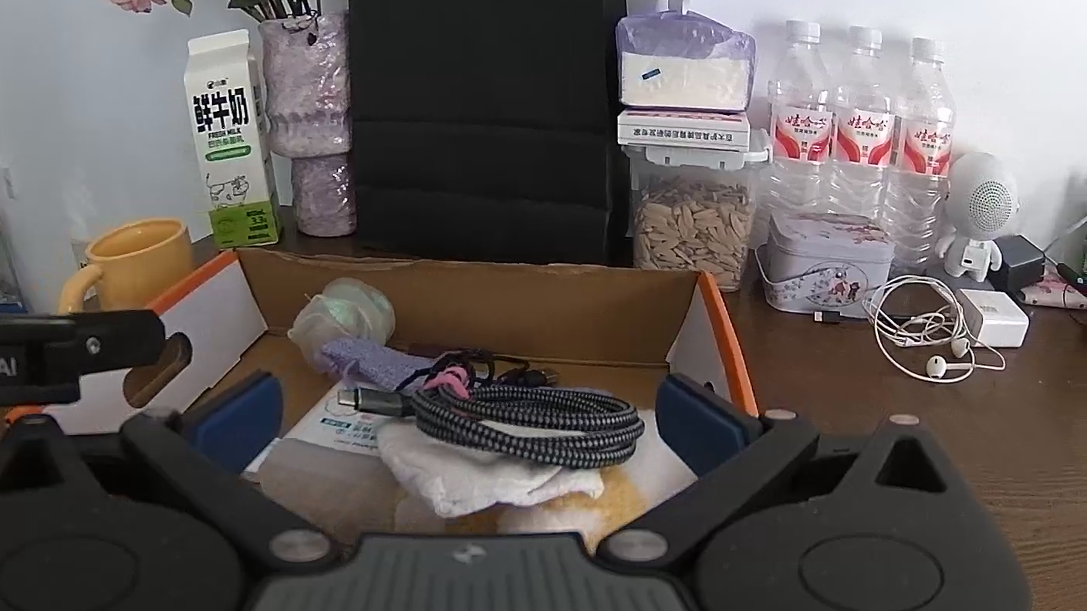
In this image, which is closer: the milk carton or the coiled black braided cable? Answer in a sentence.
Looking at the milk carton and the coiled black braided cable, the camera sits closer to the coiled black braided cable.
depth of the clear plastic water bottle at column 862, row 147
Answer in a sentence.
The clear plastic water bottle at column 862, row 147 is at a depth of 40.8 cm.
